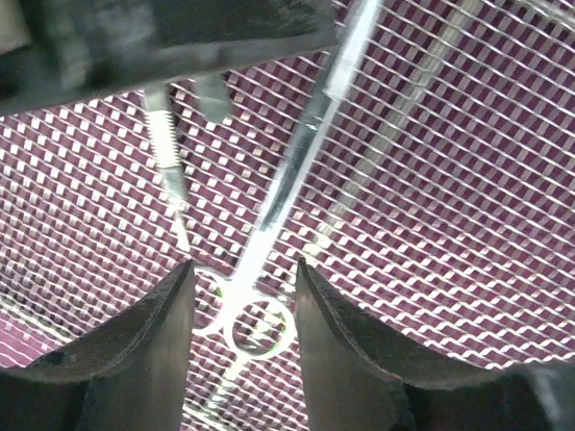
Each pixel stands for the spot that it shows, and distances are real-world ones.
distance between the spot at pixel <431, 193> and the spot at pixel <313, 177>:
44 mm.
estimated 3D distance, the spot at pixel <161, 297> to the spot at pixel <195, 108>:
85 mm.
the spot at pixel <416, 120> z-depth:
163 mm.
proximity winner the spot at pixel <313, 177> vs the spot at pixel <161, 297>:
The spot at pixel <161, 297>.
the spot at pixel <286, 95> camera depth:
165 mm.
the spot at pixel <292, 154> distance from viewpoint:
170 mm.
